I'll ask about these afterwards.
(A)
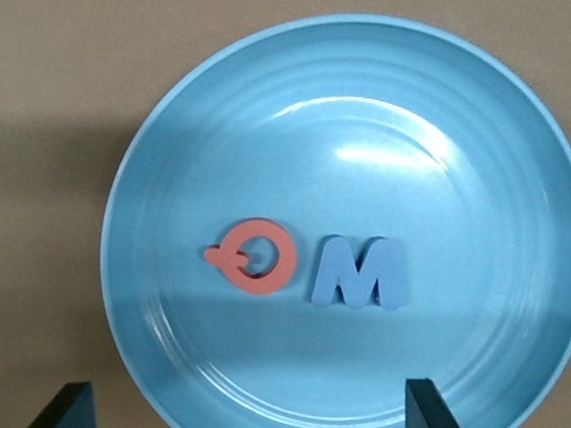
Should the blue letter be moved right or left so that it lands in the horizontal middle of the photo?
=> left
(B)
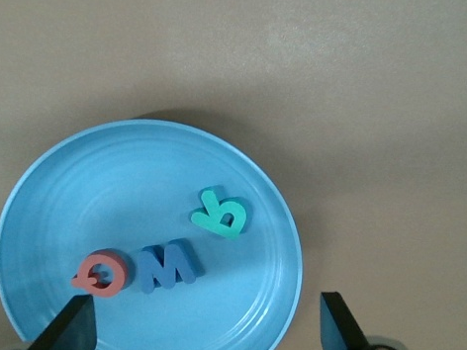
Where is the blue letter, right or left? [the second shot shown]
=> left
